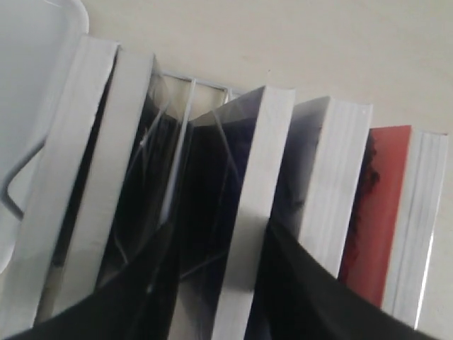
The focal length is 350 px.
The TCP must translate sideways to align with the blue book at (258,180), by 0.012 m right.
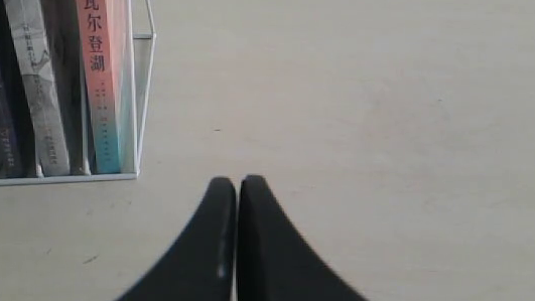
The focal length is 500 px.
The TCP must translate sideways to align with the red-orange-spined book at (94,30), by 0.082 m left.
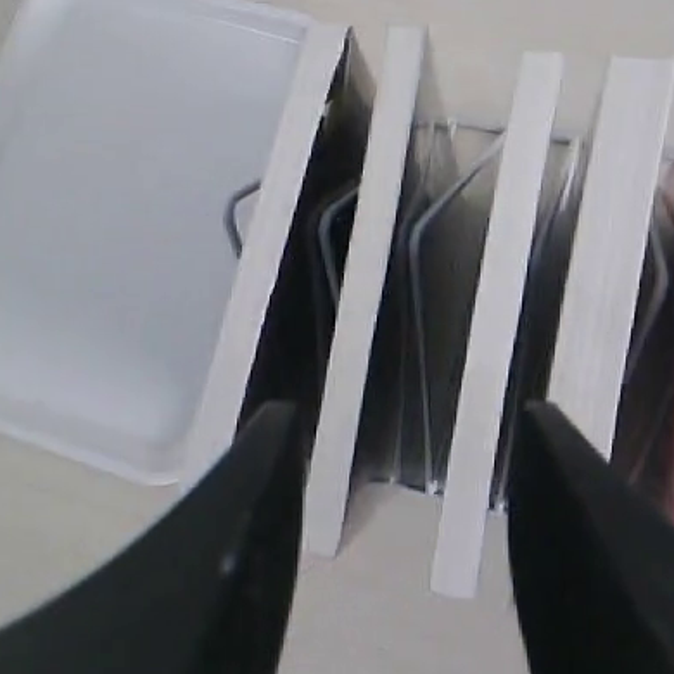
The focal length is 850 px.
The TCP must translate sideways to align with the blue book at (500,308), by 0.023 m right.
